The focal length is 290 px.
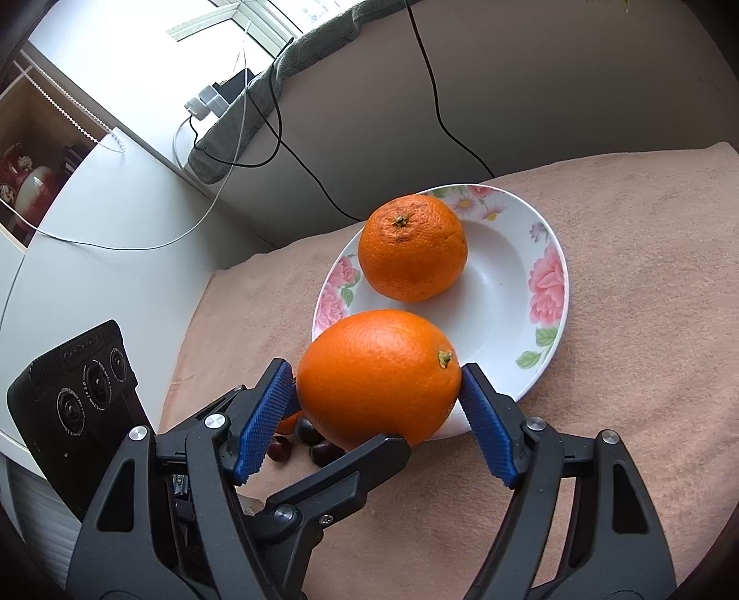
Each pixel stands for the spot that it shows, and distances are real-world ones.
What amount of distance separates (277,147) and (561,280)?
35.8cm

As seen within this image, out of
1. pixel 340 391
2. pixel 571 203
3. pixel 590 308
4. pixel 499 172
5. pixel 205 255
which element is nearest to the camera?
pixel 340 391

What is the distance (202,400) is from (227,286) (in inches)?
7.80

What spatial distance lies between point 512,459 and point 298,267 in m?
0.299

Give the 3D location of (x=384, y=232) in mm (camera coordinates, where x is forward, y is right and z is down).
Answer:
(169, 8, -36)

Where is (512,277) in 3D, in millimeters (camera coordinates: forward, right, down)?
(158, 86, -9)

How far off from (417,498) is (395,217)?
173mm

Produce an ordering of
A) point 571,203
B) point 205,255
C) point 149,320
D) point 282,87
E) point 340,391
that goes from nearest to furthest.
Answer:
point 340,391, point 571,203, point 282,87, point 149,320, point 205,255

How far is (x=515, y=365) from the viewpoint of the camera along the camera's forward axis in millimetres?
126

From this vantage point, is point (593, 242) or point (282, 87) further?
point (282, 87)

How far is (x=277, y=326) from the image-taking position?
296 mm

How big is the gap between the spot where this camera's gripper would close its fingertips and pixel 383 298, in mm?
96

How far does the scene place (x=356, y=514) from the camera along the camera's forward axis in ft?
0.482

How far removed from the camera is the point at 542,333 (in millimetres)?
121

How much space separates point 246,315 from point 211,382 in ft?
0.362

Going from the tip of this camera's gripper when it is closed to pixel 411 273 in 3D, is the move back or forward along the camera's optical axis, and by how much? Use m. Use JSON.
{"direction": "forward", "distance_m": 0.035}

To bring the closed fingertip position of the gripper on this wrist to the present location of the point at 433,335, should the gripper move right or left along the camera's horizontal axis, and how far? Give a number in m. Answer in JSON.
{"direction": "right", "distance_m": 0.022}

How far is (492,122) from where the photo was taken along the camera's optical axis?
11.04 inches

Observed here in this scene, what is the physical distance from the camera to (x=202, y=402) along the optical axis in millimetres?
327

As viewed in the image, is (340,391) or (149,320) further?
(149,320)

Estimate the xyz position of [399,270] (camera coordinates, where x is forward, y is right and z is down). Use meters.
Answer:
(0.166, 0.017, -0.013)

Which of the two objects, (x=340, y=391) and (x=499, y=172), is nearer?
(x=340, y=391)

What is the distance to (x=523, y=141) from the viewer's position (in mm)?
289

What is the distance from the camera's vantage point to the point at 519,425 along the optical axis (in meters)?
0.071

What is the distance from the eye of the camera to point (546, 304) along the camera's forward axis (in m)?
0.127

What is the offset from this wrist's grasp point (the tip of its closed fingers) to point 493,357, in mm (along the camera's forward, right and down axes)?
(15, 66, 0)

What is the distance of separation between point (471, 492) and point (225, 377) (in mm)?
313
